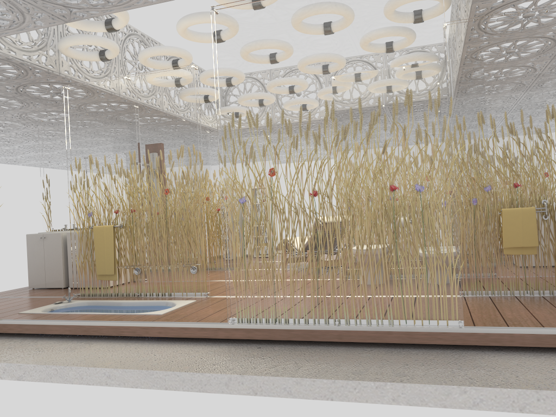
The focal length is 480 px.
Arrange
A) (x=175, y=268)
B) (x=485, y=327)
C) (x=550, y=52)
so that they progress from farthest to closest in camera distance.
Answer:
(x=175, y=268) > (x=550, y=52) > (x=485, y=327)

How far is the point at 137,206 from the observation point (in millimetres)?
5618

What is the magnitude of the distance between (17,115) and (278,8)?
20.2ft

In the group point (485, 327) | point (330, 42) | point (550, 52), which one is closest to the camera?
point (485, 327)

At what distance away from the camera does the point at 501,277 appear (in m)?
4.44

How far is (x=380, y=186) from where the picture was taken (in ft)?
11.6

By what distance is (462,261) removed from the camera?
454cm

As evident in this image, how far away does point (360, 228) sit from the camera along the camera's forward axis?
3.59 metres

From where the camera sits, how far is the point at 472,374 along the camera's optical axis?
2925mm

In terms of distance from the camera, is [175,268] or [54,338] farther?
[175,268]

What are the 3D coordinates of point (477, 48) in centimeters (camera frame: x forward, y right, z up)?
(449, 186, 150)

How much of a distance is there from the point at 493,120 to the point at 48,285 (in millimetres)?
6112

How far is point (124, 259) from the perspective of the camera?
5676 millimetres

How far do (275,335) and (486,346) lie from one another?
61.7 inches

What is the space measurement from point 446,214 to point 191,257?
2.99 m

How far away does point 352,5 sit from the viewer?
3600 mm

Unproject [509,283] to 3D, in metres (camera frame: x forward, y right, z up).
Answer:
(4.42, 2.12, -0.68)

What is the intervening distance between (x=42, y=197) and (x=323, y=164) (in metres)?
5.66

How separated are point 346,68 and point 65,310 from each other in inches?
156

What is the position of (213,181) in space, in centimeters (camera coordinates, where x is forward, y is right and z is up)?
(806, -109, 46)

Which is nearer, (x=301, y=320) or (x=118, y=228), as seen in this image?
(x=301, y=320)

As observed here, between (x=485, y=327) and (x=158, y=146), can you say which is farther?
(x=158, y=146)

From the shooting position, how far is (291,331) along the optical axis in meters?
3.77
